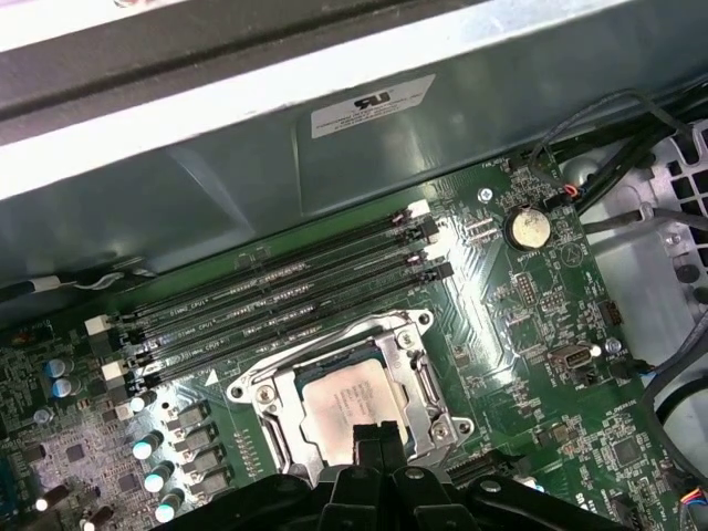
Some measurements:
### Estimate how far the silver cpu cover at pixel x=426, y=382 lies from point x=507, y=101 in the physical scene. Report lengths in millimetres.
126 millimetres

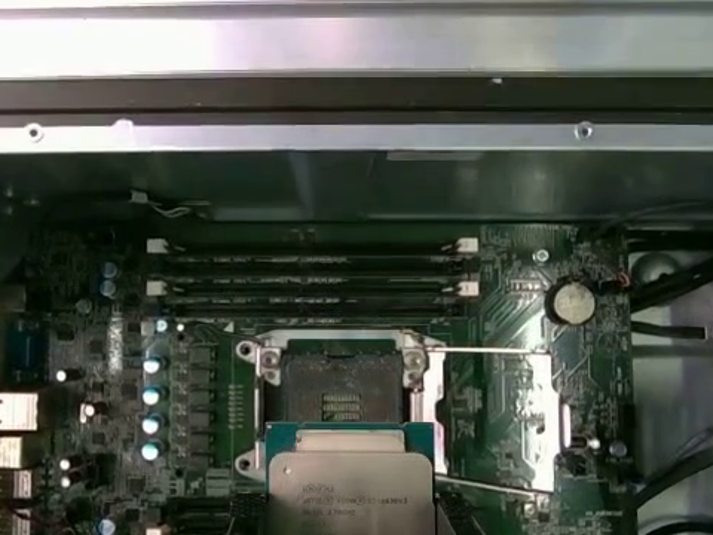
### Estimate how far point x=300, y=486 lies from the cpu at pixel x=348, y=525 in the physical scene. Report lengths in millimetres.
16 millimetres

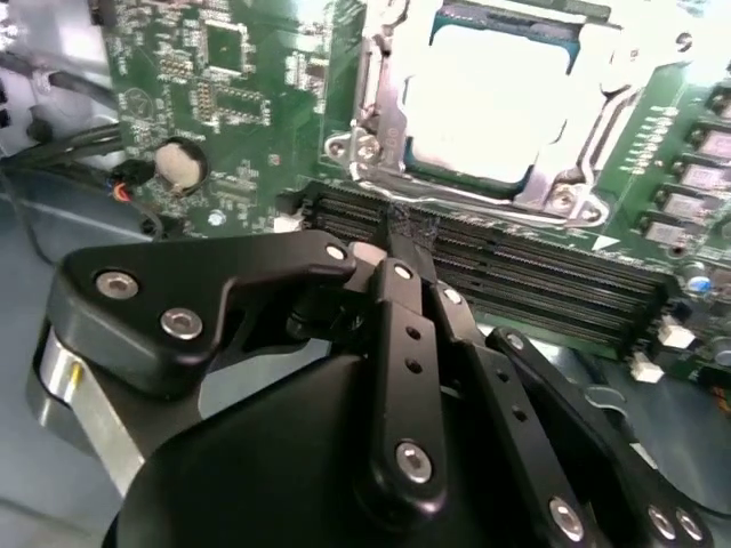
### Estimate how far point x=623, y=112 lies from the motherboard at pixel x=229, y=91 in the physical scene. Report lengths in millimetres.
133 millimetres

